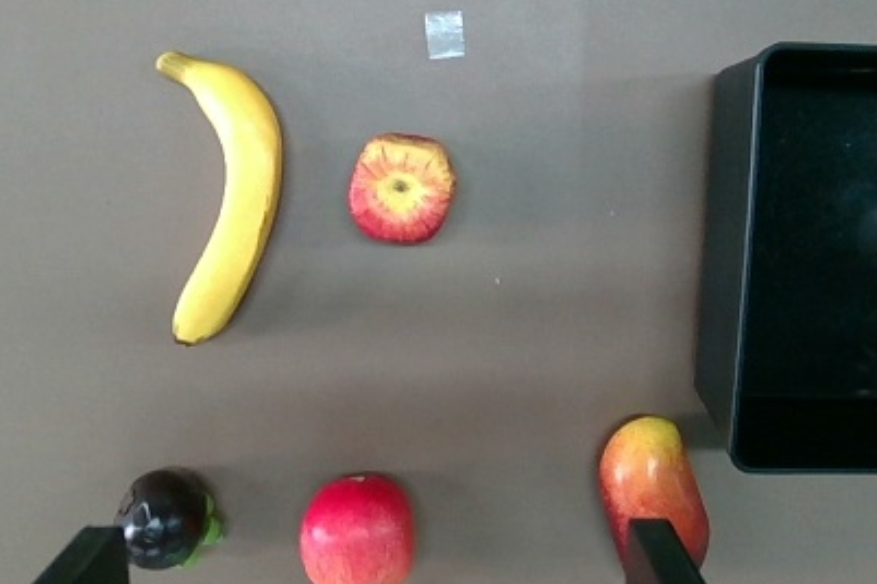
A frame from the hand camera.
Is the pointing axis of your fingers within 30mm of the apple located at (x=402, y=175)?

no

sideways + vertical offset from gripper axis to the banana

115mm to the left; 101mm up

tcp to the banana along the approach axis, how far

about 381mm

If the hand keeps moving straight where it points, how far until the fingertips are level with the apple located at (x=402, y=175)?

about 355mm

